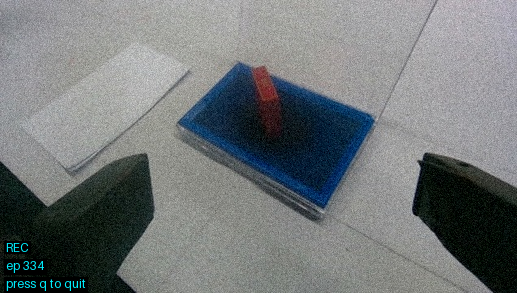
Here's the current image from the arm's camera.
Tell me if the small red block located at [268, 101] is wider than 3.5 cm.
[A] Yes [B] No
B
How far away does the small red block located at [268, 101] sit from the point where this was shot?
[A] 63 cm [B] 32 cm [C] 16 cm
C
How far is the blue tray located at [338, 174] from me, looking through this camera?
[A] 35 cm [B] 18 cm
B
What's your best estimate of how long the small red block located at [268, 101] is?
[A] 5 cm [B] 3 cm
A
